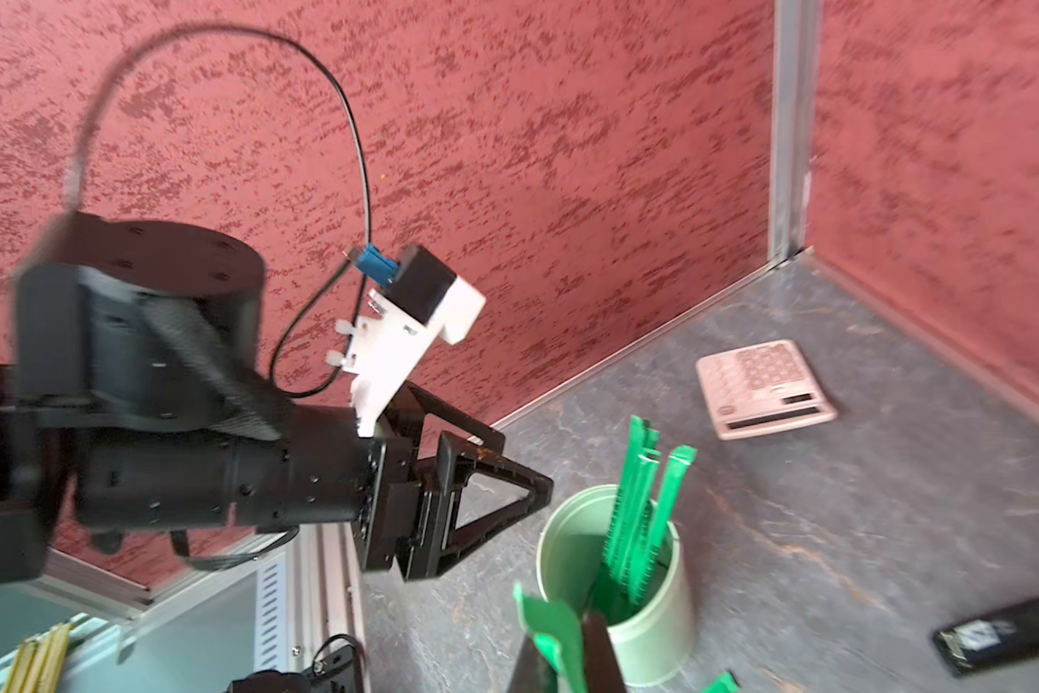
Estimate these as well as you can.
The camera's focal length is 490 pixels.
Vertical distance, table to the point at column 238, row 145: 39.2 centimetres
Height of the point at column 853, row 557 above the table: 0.0 centimetres
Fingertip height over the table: 40.5 centimetres
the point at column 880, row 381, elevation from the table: 0.0 centimetres
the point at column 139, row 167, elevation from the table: 40.7 centimetres
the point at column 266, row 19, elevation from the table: 45.6 centimetres
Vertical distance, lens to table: 50.6 centimetres
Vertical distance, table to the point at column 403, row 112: 36.1 centimetres
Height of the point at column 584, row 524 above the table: 12.3 centimetres
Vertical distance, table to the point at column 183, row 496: 36.6 centimetres
